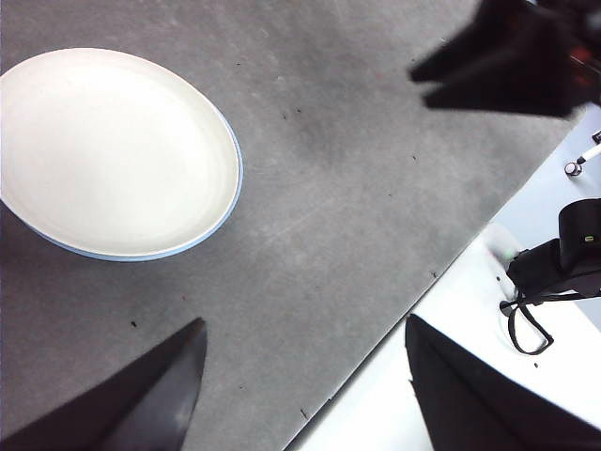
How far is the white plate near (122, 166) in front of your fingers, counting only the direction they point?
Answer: Approximately 9.1 inches
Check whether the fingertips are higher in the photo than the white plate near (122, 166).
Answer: No
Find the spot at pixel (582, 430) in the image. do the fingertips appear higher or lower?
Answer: Higher
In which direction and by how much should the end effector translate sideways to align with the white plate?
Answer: Left 5.8 inches
